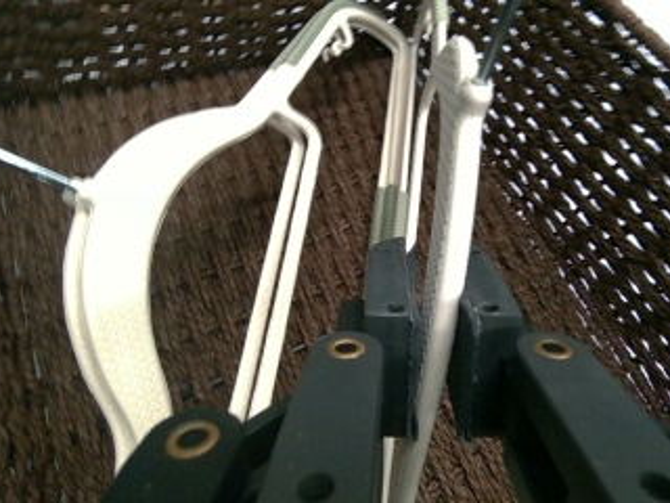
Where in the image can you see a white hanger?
[451, 210]

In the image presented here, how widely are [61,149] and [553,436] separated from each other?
26.4cm

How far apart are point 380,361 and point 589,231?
0.194 meters

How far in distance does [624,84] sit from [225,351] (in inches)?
8.09

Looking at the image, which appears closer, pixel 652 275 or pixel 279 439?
pixel 279 439

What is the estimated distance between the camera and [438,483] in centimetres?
19.4

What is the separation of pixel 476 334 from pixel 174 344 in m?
0.164

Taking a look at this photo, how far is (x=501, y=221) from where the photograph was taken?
0.255 m

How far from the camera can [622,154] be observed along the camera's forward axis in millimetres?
188

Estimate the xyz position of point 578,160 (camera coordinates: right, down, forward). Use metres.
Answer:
(0.119, -0.045, 0.211)

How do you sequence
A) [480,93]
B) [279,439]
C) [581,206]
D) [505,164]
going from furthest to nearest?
1. [505,164]
2. [581,206]
3. [480,93]
4. [279,439]

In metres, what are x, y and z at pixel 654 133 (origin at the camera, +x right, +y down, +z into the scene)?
(0.129, -0.048, 0.171)

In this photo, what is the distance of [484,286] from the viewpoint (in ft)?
0.275

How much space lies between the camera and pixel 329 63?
30.2cm

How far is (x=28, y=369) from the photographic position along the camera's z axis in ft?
0.632

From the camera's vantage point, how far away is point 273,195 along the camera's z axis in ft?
0.813

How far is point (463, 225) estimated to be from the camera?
8.2cm

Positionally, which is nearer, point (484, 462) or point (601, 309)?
point (484, 462)
